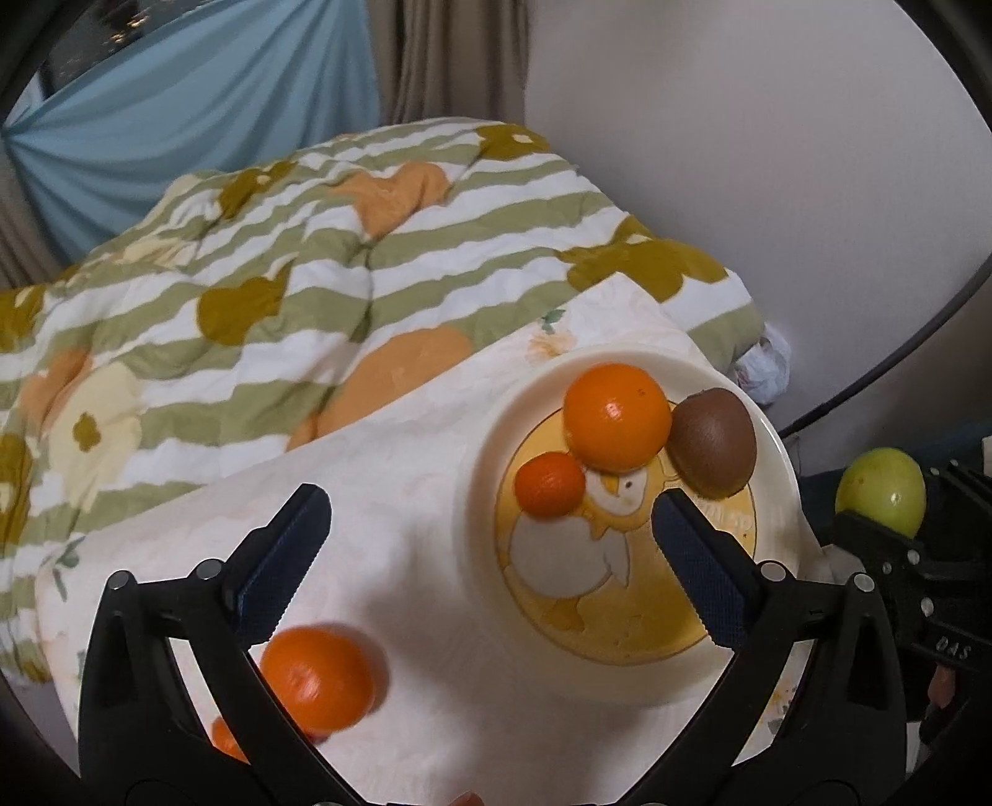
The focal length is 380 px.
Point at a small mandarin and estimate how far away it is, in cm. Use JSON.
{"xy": [551, 484], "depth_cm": 17.3}
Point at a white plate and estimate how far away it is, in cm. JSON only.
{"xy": [484, 514], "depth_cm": 18.1}
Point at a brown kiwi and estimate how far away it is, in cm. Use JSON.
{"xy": [712, 449], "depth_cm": 17.8}
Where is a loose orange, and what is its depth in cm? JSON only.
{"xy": [316, 676], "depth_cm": 11.3}
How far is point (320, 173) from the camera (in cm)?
70.2
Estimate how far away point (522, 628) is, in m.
0.15
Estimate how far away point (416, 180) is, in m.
0.66
